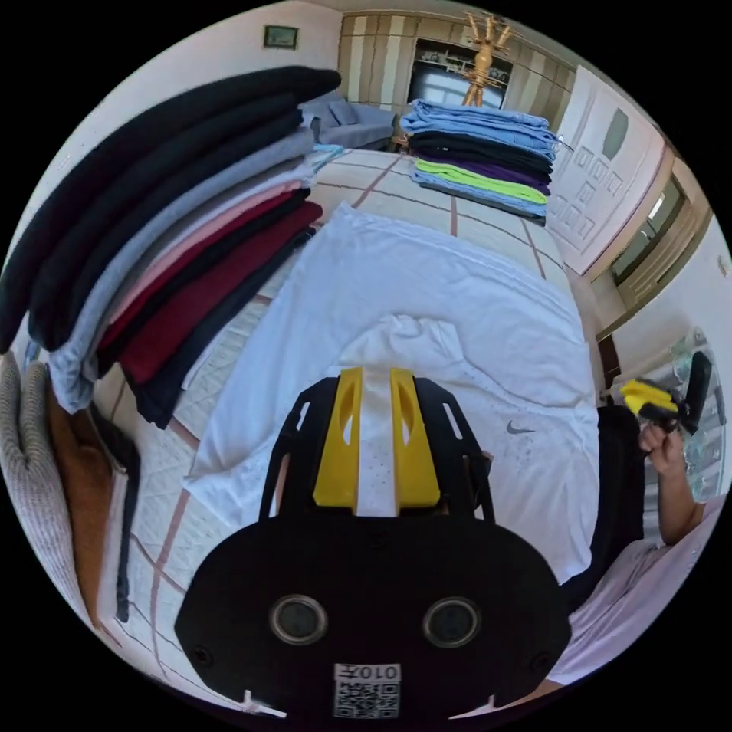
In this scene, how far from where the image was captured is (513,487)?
0.200 metres

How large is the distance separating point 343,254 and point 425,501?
0.386m

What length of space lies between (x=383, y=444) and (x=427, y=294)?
232mm

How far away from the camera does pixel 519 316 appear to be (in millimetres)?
315

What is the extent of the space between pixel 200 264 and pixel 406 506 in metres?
0.301

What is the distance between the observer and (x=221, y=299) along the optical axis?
246mm

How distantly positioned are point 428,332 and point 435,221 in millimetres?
337

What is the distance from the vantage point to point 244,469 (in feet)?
0.679

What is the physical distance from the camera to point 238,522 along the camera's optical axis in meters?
0.180

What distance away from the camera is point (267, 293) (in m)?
0.311

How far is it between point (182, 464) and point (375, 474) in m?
0.251

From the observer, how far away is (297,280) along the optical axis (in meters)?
0.319

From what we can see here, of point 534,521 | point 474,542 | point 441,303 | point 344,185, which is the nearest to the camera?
point 474,542

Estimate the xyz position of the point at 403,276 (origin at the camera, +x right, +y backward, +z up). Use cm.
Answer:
(6.1, -33.4, 14.8)

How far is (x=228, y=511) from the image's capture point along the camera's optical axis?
184 mm

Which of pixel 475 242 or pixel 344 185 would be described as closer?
pixel 475 242

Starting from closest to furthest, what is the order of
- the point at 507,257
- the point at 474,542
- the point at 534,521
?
the point at 474,542 → the point at 534,521 → the point at 507,257

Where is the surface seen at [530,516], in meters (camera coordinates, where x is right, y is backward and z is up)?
(0.211, -0.181, -0.189)

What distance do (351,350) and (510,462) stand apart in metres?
0.249

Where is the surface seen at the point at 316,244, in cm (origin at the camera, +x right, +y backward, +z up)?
(-9.0, -35.4, 22.4)

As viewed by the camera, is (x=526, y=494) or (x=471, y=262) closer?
(x=526, y=494)

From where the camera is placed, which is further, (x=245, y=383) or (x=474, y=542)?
(x=245, y=383)

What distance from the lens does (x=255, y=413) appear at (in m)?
0.235
